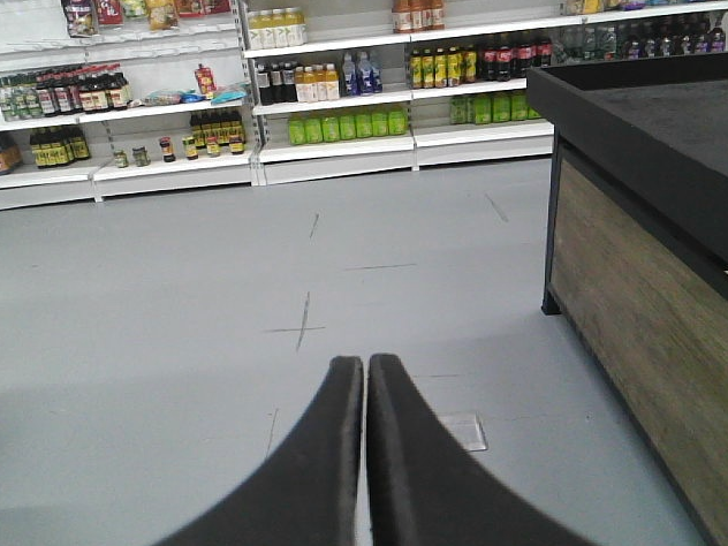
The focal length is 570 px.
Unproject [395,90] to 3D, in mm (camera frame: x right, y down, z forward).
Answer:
(181, -1054, 3259)

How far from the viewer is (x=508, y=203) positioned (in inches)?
105.67

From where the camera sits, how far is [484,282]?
2.029 metres

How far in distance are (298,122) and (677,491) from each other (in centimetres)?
274.6

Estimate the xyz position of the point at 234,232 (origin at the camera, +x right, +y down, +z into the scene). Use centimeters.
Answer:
(-60.9, -19.2, 266.8)

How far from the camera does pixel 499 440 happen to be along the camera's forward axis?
136.6 centimetres

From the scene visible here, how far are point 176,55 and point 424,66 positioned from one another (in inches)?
56.65

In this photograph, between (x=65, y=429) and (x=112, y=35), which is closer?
(x=65, y=429)

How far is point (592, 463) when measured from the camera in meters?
1.283

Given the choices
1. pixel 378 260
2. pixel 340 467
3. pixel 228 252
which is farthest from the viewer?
pixel 228 252

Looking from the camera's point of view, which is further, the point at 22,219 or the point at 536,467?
the point at 22,219

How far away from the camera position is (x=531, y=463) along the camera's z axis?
1.299m

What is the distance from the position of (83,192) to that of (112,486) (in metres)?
2.354

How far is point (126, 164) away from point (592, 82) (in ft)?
8.801

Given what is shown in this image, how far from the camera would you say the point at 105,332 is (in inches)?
77.62

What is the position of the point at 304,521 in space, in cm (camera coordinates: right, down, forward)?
(-0.6, 2.7, 6.3)

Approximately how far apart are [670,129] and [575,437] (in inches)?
28.16

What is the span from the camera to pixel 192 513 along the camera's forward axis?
49.56 inches

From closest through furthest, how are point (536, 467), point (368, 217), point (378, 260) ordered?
point (536, 467) → point (378, 260) → point (368, 217)

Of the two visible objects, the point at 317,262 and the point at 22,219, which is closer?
the point at 317,262

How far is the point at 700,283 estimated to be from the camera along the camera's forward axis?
92.4 cm

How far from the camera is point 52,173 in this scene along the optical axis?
3310 mm
